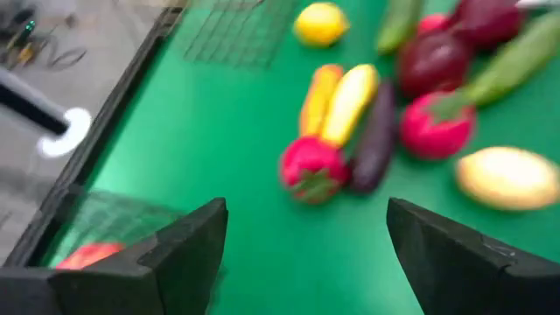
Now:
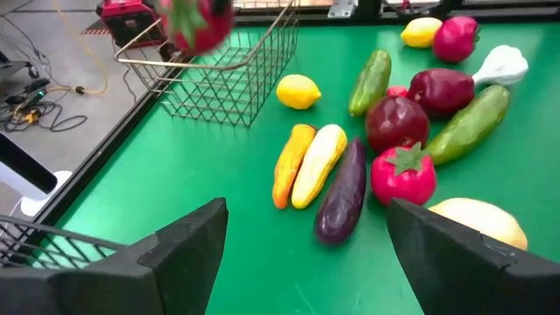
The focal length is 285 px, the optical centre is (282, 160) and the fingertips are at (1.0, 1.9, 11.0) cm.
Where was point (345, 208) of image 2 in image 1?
[374, 158]
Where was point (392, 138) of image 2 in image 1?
[428, 81]
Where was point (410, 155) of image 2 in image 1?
[447, 104]
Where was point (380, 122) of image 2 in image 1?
[414, 64]
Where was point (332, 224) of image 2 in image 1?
[361, 175]
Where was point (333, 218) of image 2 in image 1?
[363, 169]
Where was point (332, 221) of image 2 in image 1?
[361, 172]
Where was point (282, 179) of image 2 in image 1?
[308, 127]
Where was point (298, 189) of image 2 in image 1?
[327, 137]
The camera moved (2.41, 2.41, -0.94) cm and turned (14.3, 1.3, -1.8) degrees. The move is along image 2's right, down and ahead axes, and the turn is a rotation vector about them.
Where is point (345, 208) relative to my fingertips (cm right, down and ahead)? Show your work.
Same point in image 1: (374, 158)
Lens distortion: small
Without the rotation = (374, 158) rotated by (-14.3, -1.3, 1.8) degrees = (369, 233)
Shift in y = 233 - 208 = 25 px
Pixels from centre = 233 - 160 = 73 px
Depth = (focal length * move down - pixels from centre * move ahead) / shift = (285 * 2.41 - 73 * (-0.94)) / 25 = (686.85 - (-68.62)) / 25 = 755.47 / 25 = 30.2 cm
Right of the camera = (x - centre x) * depth / focal length = (345 - 282) * 30.2 / 285 = 6.7 cm
Down from the camera = (y - centre y) * depth / focal length = (208 - 160) * 30.2 / 285 = 5.1 cm
From the fingertips = (right, down, depth) - fingertips = (6.7, 5.1, 30.2) - (1.0, 1.9, 11.0) = (5.7, 3.2, 19.2) cm
Would closing now pinch that exact spot? no
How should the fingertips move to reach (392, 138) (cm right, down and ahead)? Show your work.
Same point in image 1: (428, 81)
Lens distortion: small
Without the rotation = (428, 81) rotated by (-14.3, -1.3, 1.8) degrees = (416, 159)
Shift in x = 416 - 392 = 24 px
Pixels from centre = 416 - 282 = 134 px
Depth = (focal length * move right - pixels from centre * move ahead) / shift = (285 * 2.41 - 134 * (-0.94)) / 24 = (686.85 - (-125.96)) / 24 = 812.81 / 24 = 33.9 cm
Right of the camera = (x - centre x) * depth / focal length = (392 - 282) * 33.9 / 285 = 13.1 cm
Down from the camera = (y - centre y) * depth / focal length = (138 - 160) * 33.9 / 285 = -2.6 cm
From the fingertips = (right, down, depth) - fingertips = (13.1, -2.6, 33.9) - (1.0, 1.9, 11.0) = (12.1, -4.5, 22.9) cm
Would closing now pinch that exact spot? no
